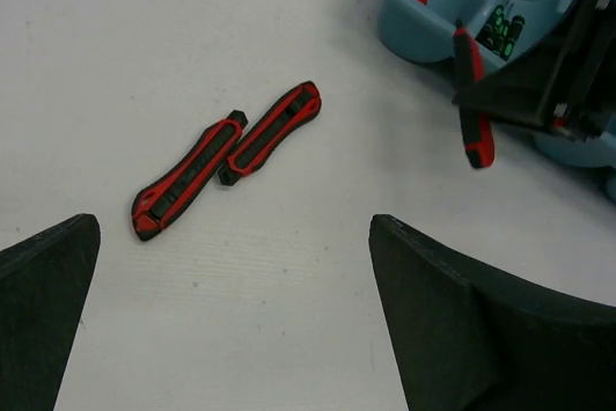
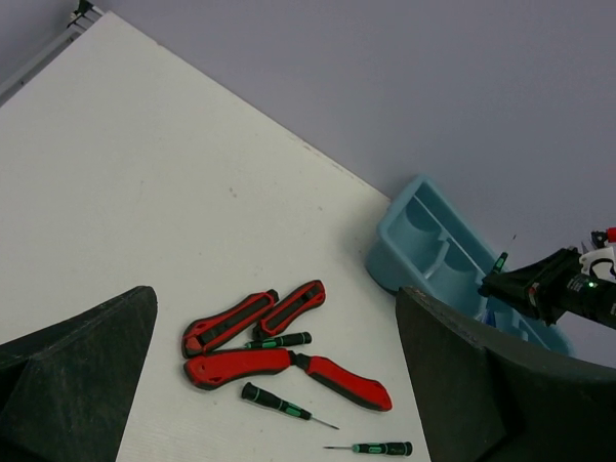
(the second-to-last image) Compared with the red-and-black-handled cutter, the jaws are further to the right in the image.
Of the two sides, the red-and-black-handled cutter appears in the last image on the left.
